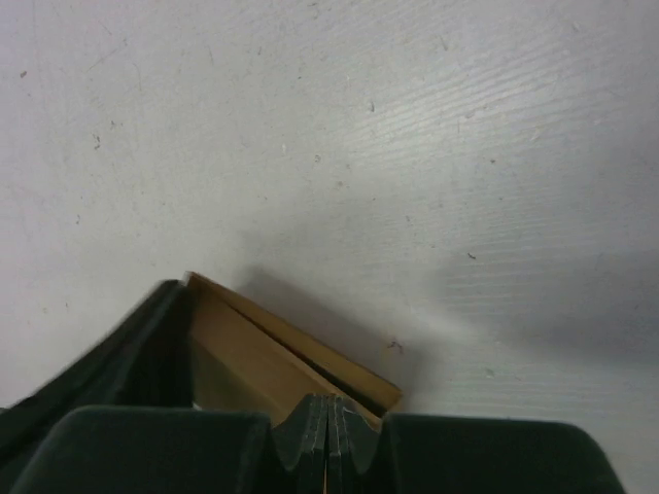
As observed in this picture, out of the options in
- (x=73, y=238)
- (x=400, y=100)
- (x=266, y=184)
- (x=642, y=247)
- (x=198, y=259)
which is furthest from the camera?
(x=73, y=238)

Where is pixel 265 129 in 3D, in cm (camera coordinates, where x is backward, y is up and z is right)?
(-22.0, 6.3, -3.4)

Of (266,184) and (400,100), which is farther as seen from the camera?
(266,184)

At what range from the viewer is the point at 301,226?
0.225 metres

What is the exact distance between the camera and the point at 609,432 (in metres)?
0.167

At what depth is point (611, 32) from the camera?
132 mm

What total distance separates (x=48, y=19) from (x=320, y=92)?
9.81 inches

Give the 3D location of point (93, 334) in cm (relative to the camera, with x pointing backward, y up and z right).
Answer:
(-40.7, -9.1, -23.7)

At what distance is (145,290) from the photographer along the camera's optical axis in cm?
33.0

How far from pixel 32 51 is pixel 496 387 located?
0.412m

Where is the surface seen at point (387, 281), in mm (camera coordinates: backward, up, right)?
(-205, -18, 30)

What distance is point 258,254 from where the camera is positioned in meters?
0.249

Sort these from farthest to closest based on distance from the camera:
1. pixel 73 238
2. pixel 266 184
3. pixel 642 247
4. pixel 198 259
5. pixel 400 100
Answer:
pixel 73 238, pixel 198 259, pixel 266 184, pixel 400 100, pixel 642 247

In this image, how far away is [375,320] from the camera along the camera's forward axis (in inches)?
8.51

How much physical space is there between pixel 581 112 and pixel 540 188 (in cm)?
3.0

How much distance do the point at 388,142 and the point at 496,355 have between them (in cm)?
10.9

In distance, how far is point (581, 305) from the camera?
16.0 cm

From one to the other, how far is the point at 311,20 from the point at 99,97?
0.627 ft

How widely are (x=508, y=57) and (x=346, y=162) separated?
8.2 cm

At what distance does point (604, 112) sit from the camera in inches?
5.47

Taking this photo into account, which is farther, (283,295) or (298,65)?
(283,295)

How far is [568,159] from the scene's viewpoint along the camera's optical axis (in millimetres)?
148

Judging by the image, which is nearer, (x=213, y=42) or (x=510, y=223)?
(x=510, y=223)
